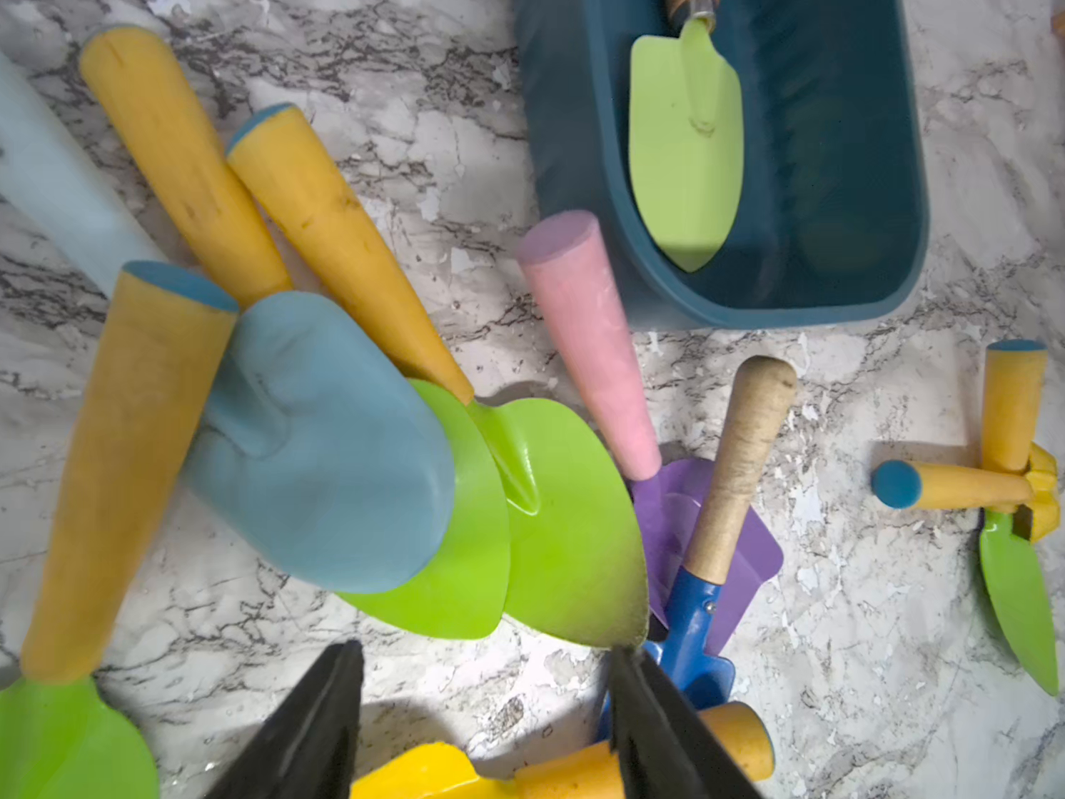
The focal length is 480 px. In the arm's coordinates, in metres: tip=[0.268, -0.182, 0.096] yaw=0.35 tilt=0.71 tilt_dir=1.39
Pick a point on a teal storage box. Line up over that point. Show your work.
Teal storage box: at (821, 255)
Going straight down, the gripper lands at: (406, 592)
Gap right in the image: about 0.192 m
Gap up in the image: about 0.126 m
Image right, in the arm's axes = (cos(yaw), sin(yaw)) = (cos(0.35), sin(0.35)) = (0.939, 0.343)
Image up, in the arm's axes = (-sin(yaw), cos(yaw)) = (-0.343, 0.939)
Move = gap right * image right + gap up * image up = 0.192 * (0.939, 0.343) + 0.126 * (-0.343, 0.939) = (0.137, 0.184) m
Target = tip + move = (0.268, -0.182) + (0.137, 0.184) = (0.405, 0.002) m
Length of the move = sqrt(0.137^2 + 0.184^2) = 0.229 m
Lined up already (within 0.02 m)? 0.229 >= 0.02, so no
